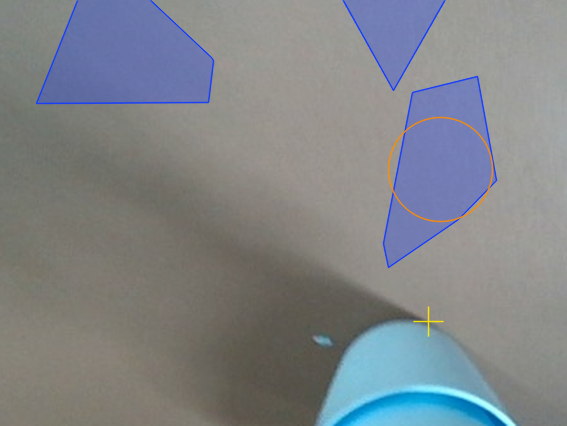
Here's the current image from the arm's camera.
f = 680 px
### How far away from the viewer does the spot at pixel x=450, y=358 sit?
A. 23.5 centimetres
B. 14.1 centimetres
A

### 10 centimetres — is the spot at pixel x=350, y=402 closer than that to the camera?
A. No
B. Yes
A

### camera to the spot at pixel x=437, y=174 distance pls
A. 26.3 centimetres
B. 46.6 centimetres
A

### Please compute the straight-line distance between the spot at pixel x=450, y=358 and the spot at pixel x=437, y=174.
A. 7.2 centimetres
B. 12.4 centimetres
A

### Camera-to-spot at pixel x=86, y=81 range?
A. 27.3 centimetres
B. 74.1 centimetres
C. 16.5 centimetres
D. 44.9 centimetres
A

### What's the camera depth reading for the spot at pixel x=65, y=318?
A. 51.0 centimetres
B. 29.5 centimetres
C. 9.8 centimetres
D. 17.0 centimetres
B

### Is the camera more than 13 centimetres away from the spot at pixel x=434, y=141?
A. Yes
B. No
A

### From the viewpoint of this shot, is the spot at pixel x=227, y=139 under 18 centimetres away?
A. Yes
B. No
B

